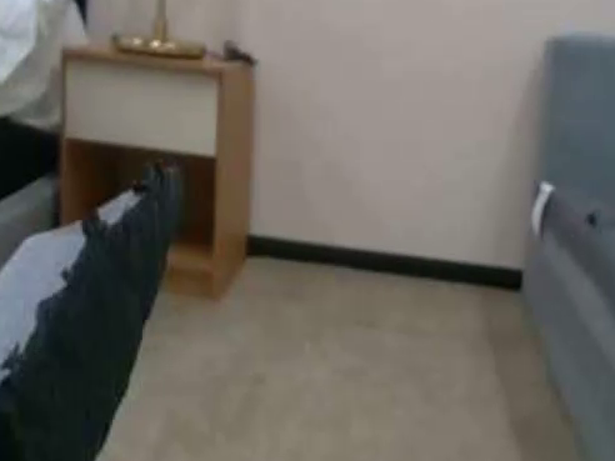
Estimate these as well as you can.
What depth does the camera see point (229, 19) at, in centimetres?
177.7 cm, roughly.
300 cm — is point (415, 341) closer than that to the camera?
yep
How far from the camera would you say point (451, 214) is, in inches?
Around 69.4 in.
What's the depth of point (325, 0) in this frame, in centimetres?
Close to 172.6 cm.
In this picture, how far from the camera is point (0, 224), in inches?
Maybe 52.8 in.
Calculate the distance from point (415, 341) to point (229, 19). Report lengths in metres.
About 0.881 m apart.
